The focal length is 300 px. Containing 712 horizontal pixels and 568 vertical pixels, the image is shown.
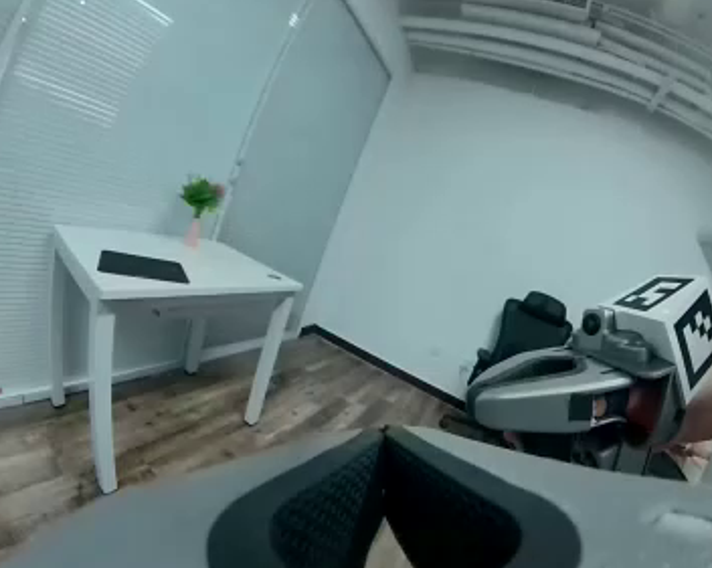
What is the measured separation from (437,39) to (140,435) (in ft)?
11.115

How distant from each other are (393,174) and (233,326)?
1770 mm

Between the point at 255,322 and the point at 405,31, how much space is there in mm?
2801

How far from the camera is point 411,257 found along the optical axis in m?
2.512

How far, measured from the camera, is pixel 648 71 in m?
1.349

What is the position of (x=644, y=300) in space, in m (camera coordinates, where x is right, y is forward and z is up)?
(0.211, 0.169, -0.014)

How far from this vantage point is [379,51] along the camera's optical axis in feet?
6.915

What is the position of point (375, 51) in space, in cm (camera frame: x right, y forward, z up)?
(11.9, 210.3, 189.4)

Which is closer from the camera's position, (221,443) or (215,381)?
(221,443)

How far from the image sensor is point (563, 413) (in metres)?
0.146

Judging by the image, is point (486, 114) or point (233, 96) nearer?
point (233, 96)

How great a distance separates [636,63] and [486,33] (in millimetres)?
1203

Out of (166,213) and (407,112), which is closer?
(166,213)

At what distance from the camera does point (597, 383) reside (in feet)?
0.476

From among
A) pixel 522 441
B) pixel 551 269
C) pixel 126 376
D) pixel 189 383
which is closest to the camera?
pixel 522 441

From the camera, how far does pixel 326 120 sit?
79.30 inches

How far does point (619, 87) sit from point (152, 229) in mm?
3299

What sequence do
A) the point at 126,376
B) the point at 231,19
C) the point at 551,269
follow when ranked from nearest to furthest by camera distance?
the point at 231,19 < the point at 126,376 < the point at 551,269

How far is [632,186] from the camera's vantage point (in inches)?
73.10

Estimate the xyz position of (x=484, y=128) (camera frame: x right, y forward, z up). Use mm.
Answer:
(1084, 2287, 1343)

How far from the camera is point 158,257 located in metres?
1.046

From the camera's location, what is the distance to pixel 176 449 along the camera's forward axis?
3.906 feet

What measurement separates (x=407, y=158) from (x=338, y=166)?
0.615m
